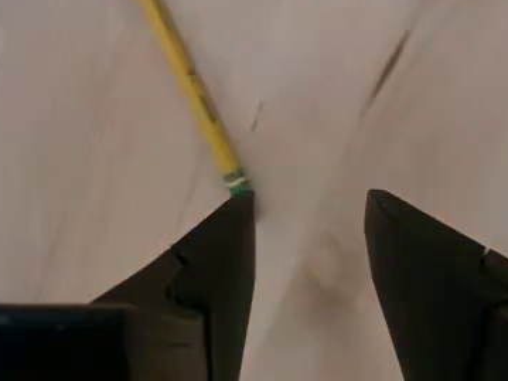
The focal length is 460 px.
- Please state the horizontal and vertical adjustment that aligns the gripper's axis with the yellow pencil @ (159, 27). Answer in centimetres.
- Aligning the claw with the yellow pencil @ (159, 27) in the gripper's frame takes 4.6 cm to the left and 3.3 cm up.
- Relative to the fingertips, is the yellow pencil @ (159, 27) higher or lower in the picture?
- The yellow pencil @ (159, 27) is higher in the picture.
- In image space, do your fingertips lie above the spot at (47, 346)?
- Yes.
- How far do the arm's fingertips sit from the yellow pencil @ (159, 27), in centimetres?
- The distance separating the yellow pencil @ (159, 27) from the fingertips is 9.4 cm.
